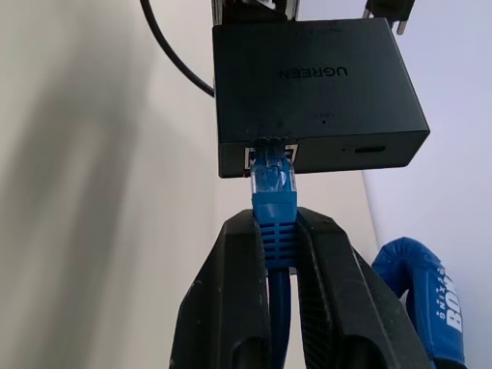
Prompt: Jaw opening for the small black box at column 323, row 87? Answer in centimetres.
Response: 5.7 cm, roughly.

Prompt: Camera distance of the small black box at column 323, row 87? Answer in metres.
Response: Looks like 0.109 m.

